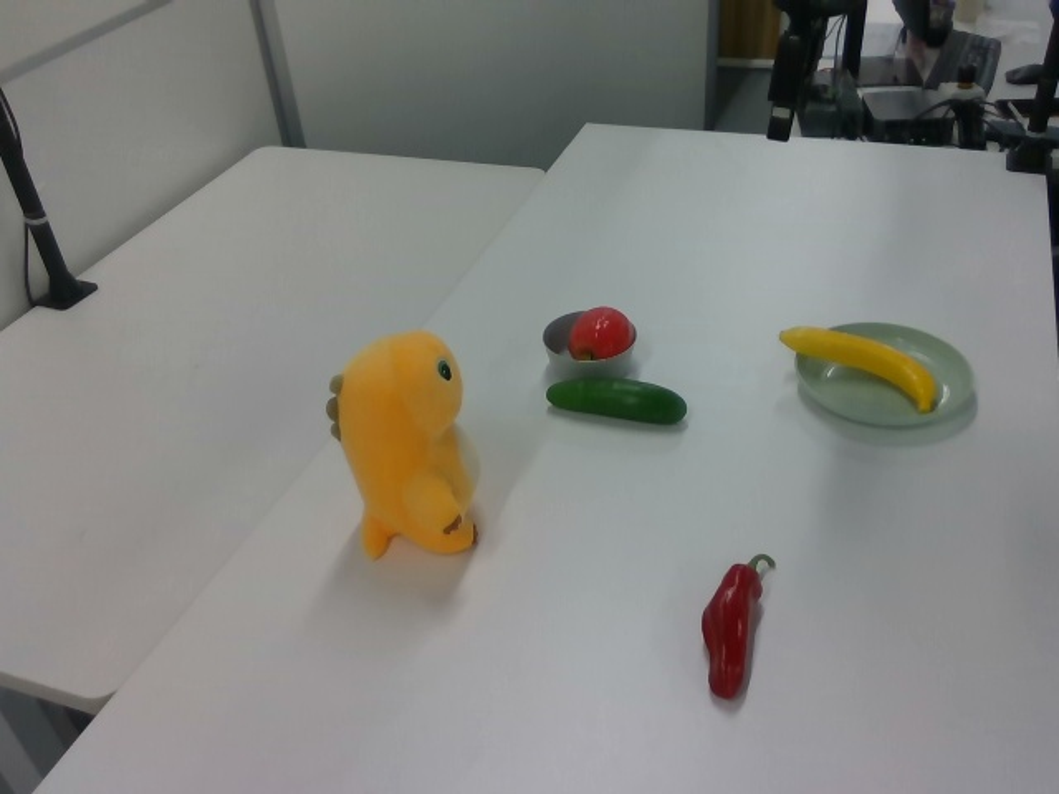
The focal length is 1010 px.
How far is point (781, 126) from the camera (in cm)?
98.1
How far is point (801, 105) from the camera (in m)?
1.061
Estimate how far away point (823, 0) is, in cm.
92.4
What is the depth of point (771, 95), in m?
0.950
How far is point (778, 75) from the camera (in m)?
0.940
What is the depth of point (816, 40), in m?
0.960
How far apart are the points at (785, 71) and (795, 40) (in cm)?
2.8
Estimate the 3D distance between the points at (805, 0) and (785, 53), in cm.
5.0
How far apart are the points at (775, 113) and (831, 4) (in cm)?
10.7
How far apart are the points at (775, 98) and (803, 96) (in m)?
0.122
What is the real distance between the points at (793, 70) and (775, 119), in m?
0.058
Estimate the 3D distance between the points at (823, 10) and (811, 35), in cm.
2.6
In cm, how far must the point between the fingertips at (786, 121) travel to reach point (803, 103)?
4.4
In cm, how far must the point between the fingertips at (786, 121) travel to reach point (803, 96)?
4.5
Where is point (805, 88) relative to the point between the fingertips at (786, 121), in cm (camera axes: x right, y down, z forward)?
2.3, -3.9, 1.7
